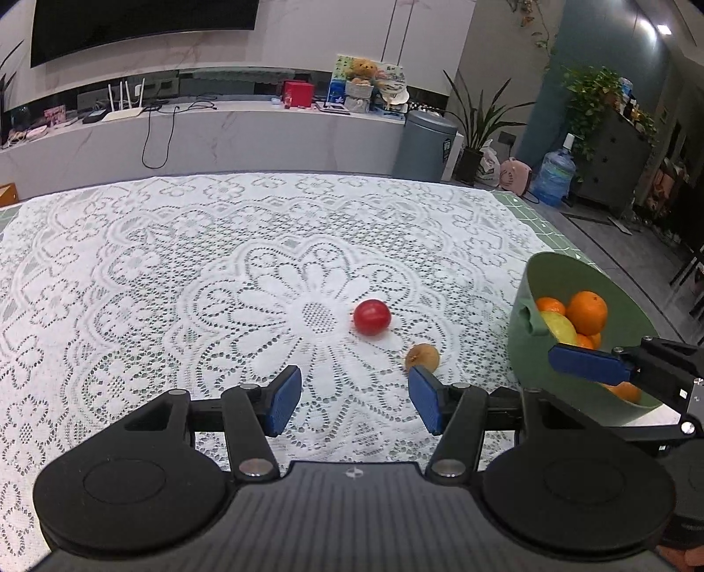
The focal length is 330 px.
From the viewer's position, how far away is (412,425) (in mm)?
223

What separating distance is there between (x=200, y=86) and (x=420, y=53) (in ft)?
3.980

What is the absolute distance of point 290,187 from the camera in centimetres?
46.5

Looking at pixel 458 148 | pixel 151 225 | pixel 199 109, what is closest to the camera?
pixel 151 225

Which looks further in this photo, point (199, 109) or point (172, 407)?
point (199, 109)

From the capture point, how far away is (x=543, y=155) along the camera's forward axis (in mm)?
2186

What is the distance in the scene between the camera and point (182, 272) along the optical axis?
29.3 cm

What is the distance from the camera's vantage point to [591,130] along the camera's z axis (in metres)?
1.847

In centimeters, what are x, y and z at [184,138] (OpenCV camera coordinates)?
(-75.8, -69.6, 120.8)

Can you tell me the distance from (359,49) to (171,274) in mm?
1695

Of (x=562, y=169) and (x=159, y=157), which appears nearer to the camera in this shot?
(x=159, y=157)

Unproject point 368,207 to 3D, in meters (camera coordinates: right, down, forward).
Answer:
(0.021, -0.125, 0.462)

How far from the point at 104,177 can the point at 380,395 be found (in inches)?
64.33

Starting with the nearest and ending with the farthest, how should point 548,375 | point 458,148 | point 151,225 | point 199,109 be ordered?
point 548,375
point 151,225
point 199,109
point 458,148

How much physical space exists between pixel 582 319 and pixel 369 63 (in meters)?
1.691

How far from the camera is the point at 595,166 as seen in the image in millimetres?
2028

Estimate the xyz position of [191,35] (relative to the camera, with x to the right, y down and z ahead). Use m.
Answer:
(-0.775, -1.232, 1.053)

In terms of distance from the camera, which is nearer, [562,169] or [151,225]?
[151,225]

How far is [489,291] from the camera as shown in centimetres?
36.7

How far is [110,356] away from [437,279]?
33.3 cm

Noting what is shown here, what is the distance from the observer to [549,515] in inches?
1.59

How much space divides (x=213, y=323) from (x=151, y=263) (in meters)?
0.115

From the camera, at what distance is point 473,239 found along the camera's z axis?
1.498 ft
